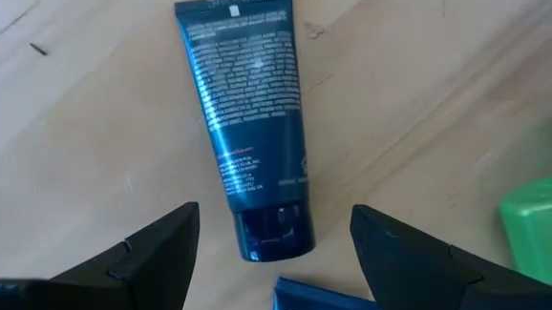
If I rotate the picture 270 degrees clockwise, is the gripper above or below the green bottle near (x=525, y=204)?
below
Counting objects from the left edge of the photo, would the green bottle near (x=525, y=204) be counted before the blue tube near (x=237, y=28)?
no
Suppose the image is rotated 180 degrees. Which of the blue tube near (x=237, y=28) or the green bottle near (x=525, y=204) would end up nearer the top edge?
the green bottle
